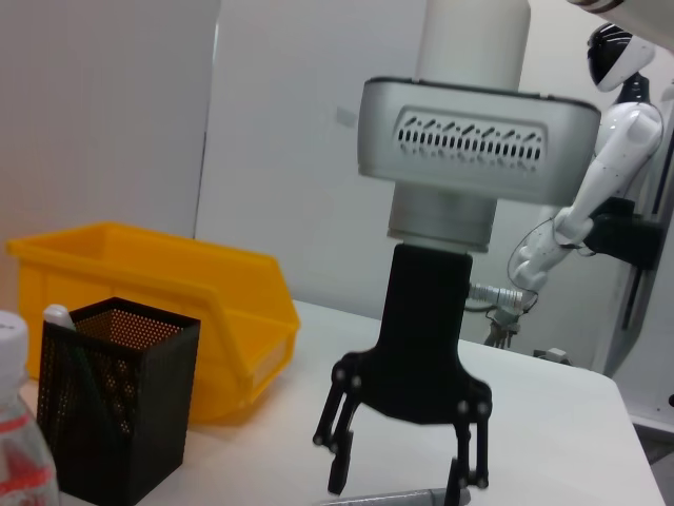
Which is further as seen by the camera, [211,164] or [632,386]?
[632,386]

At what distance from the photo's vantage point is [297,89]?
34.69 inches

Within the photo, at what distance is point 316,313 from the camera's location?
0.852 m

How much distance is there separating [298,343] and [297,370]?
7.7cm

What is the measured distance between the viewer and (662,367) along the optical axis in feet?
6.518

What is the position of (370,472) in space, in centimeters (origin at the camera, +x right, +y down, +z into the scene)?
(3.0, 16.5, 48.9)

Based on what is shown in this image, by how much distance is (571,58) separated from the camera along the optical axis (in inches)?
91.61

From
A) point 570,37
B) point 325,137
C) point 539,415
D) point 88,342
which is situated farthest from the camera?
point 570,37

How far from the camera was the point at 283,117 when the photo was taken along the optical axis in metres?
0.893

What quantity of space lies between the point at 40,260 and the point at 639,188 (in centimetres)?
183.1

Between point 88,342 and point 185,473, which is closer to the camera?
point 88,342

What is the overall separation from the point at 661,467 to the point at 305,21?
1.755m

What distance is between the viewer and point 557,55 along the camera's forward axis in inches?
92.03

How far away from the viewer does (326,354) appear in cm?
71.5

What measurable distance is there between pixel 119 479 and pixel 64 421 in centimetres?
4.9

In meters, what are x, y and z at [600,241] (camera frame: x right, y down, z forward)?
(0.796, -0.041, 1.904)

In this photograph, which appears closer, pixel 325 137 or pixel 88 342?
pixel 88 342

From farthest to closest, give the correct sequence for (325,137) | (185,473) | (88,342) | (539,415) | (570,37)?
1. (570,37)
2. (325,137)
3. (539,415)
4. (185,473)
5. (88,342)

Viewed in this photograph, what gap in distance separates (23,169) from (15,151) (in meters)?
0.020

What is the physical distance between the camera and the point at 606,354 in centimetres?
212.7

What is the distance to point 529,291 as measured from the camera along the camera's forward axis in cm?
192.4

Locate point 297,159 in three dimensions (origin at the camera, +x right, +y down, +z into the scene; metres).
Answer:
(-0.046, -0.135, 0.898)

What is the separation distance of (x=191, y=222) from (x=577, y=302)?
1956mm
